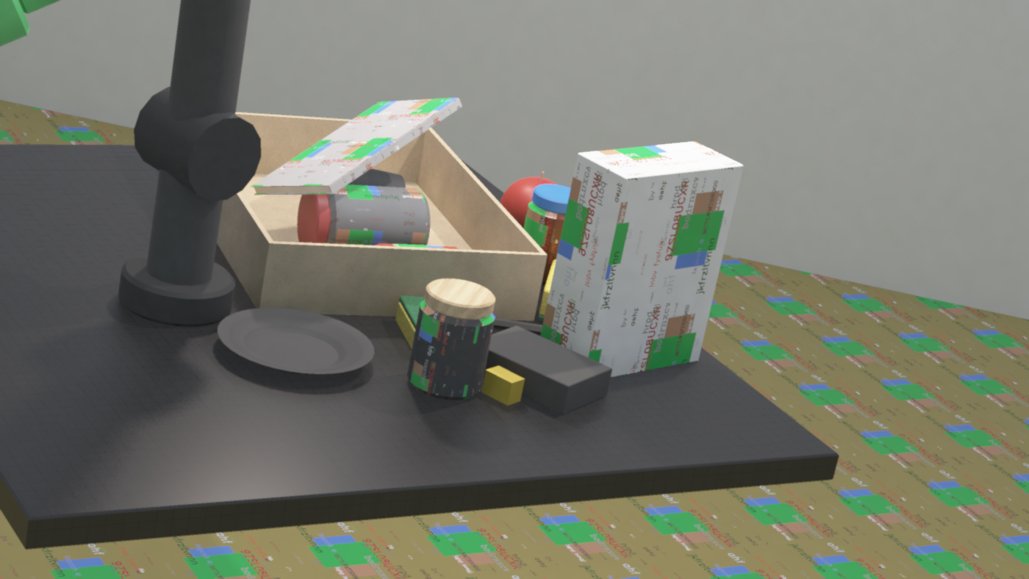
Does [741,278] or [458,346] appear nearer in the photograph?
[458,346]

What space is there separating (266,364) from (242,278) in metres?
0.229

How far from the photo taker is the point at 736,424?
2.276 metres

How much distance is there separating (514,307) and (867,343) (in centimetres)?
227.2

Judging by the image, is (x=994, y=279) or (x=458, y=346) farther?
(x=994, y=279)

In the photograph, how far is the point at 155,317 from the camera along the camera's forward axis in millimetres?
2241

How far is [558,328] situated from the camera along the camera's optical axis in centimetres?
231.9

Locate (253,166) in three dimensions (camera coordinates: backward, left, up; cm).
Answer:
(-223.0, 25.2, 11.9)

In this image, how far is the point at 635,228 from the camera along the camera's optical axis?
2262 millimetres

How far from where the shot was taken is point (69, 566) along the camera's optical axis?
3.198m

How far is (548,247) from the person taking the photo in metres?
2.513

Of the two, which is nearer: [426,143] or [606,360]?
[606,360]

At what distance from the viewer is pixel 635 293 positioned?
90.57 inches

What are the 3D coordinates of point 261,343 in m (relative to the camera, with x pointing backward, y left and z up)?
(-2.236, 0.245, -0.052)

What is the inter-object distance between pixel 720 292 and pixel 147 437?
9.136 feet

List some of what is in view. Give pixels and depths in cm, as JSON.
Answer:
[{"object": "jar", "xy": [364, 217], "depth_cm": 244.5}, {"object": "block", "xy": [503, 385], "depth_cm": 221.6}]

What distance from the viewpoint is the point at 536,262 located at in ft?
7.887

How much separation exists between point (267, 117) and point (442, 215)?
9.07 inches
